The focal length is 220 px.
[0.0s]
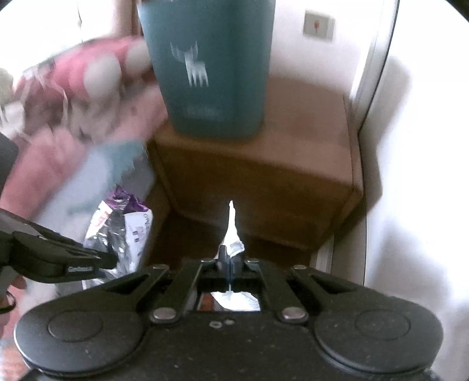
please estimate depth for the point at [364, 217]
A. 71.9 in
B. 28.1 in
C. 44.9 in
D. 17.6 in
D. 17.6 in
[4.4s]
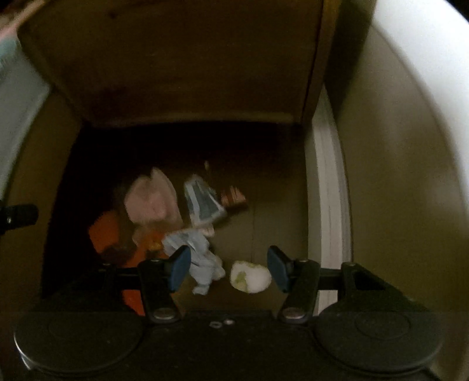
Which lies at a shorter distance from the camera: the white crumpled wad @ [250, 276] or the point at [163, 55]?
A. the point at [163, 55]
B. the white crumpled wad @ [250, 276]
A. the point at [163, 55]
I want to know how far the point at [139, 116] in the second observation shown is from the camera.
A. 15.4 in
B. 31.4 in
A. 15.4 in
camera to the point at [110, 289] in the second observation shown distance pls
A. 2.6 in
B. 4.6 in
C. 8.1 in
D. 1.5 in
A. 2.6 in
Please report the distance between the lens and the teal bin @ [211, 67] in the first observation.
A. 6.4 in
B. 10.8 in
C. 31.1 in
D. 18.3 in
B. 10.8 in
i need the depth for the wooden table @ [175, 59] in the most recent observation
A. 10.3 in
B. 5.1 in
A. 10.3 in
